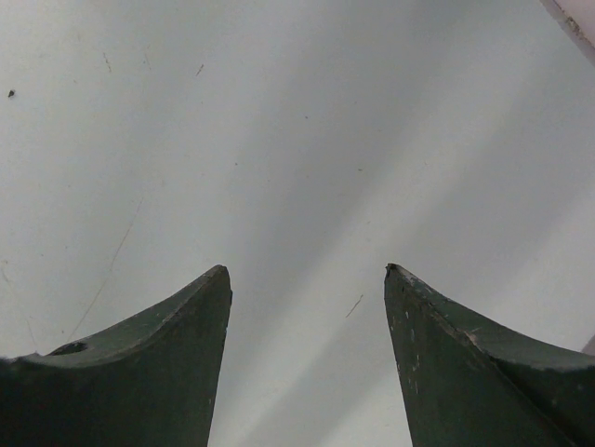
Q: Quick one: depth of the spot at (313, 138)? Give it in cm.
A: 33.6 cm
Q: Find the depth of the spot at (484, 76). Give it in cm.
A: 35.0 cm
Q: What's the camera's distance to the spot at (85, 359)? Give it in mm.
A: 64 mm
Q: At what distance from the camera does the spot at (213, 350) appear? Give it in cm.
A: 12.0 cm
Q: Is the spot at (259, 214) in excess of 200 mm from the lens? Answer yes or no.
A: yes
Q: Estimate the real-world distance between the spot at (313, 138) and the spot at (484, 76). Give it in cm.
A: 16.5 cm
